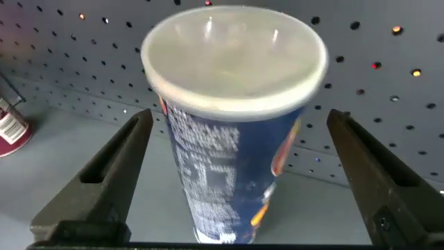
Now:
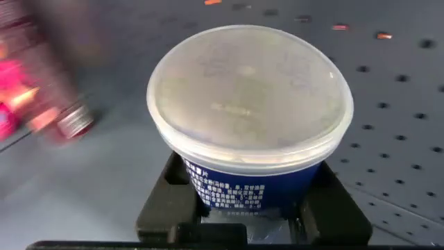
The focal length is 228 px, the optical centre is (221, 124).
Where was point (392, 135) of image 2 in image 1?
[352, 90]
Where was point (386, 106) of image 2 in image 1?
[340, 60]
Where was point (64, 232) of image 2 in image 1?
out of view
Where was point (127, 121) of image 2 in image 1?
[71, 123]
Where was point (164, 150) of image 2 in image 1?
hidden
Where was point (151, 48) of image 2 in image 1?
[79, 33]
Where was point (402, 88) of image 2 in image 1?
[354, 37]
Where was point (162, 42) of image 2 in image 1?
[91, 24]
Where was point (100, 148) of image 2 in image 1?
[41, 159]
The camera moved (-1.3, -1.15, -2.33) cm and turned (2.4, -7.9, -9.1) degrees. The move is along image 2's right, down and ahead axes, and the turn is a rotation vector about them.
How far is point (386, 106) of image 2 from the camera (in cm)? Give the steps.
Match in image 1: (340, 60)
Lens distortion: small
With the camera's turn undone = (340, 60) rotated by (-2.4, 7.9, 9.1) degrees = (391, 89)
Parallax in y = 89 − 106 = -17 px
Pixels from centre = 89 − 124 = -35 px
Depth = (focal length × move down − pixels from centre × move ahead) / parallax = (228 × (-1.15) − (-35) × (-2.33)) / (-17) = (-262.2 − 81.55) / (-17) = -343.75 / (-17) = 20.2 cm
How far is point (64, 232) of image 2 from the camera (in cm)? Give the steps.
Match in image 1: out of view, so can't triangulate
Estimated depth ≈ 25.4 cm
